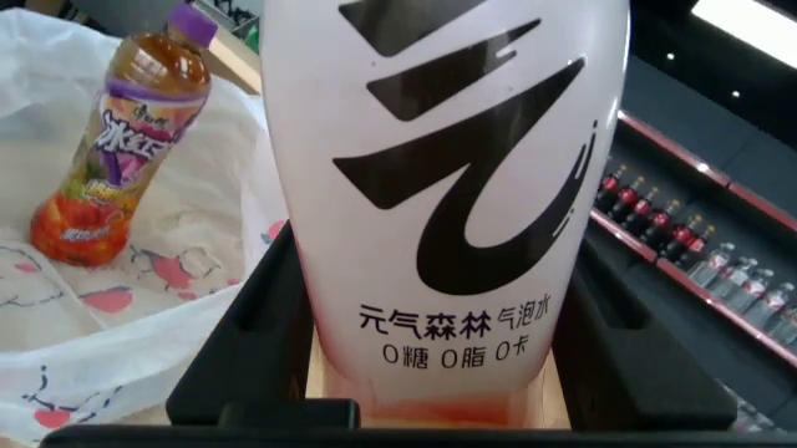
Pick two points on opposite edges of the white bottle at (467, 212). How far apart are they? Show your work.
True size ≈ 5.4 cm
Opposite edges: (290, 212), (589, 212)
Size in pixels = 589 - 290 = 299 px
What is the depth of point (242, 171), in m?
0.389
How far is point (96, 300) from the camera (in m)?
0.309
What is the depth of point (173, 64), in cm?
29.8
